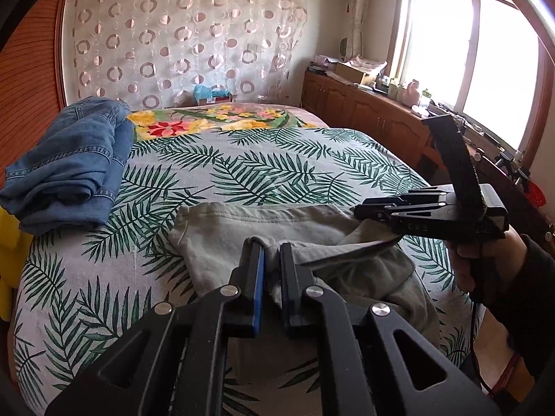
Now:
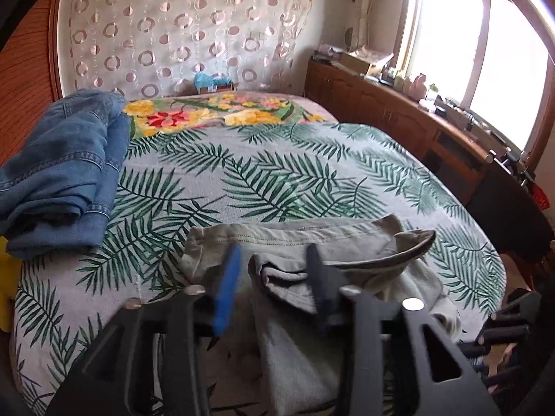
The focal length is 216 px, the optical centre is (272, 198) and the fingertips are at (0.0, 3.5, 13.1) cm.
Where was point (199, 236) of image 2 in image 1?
[185, 213]
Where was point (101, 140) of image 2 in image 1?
[110, 138]
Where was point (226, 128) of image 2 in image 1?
[218, 133]
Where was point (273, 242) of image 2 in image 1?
[246, 218]
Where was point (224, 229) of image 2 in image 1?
[205, 207]
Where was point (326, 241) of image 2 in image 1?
[294, 220]
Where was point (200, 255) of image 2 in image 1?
[185, 228]
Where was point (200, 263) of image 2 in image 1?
[185, 234]
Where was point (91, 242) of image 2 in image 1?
[98, 218]
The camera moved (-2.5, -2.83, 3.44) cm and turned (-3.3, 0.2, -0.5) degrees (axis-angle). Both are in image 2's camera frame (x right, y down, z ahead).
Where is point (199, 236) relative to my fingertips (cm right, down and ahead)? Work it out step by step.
Match in image 1: (185, 213)
Lens distortion: small
With the camera's turn undone = (185, 213) rotated by (3.3, -0.2, 0.5) degrees = (184, 200)
Disparity in y = 200 - 236 = -36 px
Pixels from centre = 200 - 198 = 2 px
Depth = (focal length * move down - pixels from centre * move ahead) / disparity = (216 * (-2.83) - 2 * 3.44) / (-36) = (-611.28 - 6.88) / (-36) = -618.16 / (-36) = 17.2 cm
Right of the camera ~ -6.1 cm
Down from the camera ~ 3.2 cm
From the fingertips = (right, down, depth) - fingertips = (-6.1, 3.2, 17.2) - (0.0, 3.5, 13.1) = (-6.1, -0.3, 4.1) cm
Between the fingers? no
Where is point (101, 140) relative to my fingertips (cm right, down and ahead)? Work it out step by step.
Match in image 1: (110, 138)
Lens distortion: too large to triangulate
Depth by eye ~ 16.7 cm
Right of the camera ~ -18.0 cm
Down from the camera ~ -6.1 cm
From the fingertips = (right, down, depth) - fingertips = (-18.0, -6.1, 16.7) - (0.0, 3.5, 13.1) = (-18.0, -9.6, 3.6) cm
Between the fingers? no
